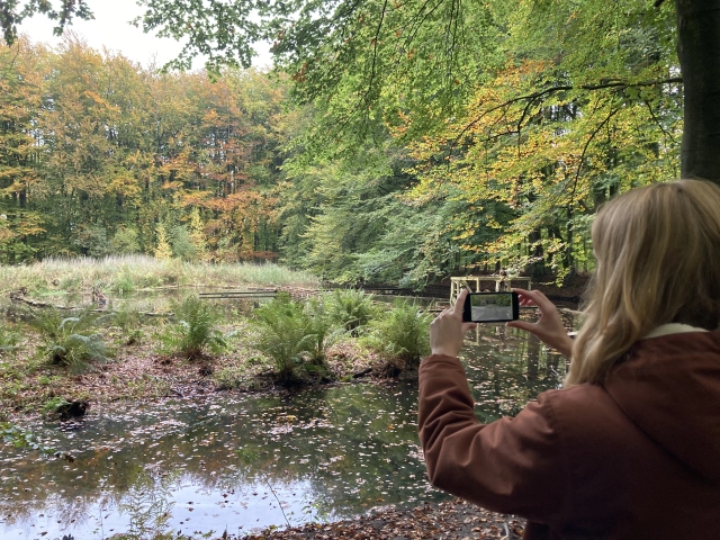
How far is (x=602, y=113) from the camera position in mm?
4988

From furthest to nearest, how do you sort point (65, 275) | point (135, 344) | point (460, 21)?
1. point (65, 275)
2. point (135, 344)
3. point (460, 21)

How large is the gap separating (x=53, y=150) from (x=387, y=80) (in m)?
29.6

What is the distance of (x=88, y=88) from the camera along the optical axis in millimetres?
28125

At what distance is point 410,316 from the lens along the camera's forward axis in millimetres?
7332

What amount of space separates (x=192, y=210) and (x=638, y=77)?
31.6 meters

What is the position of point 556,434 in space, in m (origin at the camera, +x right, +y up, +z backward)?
(0.32, -0.27, -0.77)

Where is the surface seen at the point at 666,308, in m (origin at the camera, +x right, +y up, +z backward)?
(0.53, -0.07, -0.82)

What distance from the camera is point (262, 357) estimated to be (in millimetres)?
7441

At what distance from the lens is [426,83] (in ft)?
15.7

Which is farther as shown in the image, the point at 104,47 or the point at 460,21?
the point at 104,47

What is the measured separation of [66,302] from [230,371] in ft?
30.3

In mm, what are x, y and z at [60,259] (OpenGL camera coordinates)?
(-14556, 519, -23016)

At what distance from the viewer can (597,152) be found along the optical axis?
18.0 feet

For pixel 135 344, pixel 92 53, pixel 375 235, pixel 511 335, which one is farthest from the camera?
pixel 92 53

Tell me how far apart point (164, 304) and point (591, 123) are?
12.0m

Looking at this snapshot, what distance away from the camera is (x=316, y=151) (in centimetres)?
490

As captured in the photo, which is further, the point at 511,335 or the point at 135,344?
the point at 511,335

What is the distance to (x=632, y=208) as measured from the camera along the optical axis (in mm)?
896

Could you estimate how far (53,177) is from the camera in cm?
2767

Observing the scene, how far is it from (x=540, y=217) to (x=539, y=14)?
3440mm

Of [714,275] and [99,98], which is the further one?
[99,98]

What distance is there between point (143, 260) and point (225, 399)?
17.4m
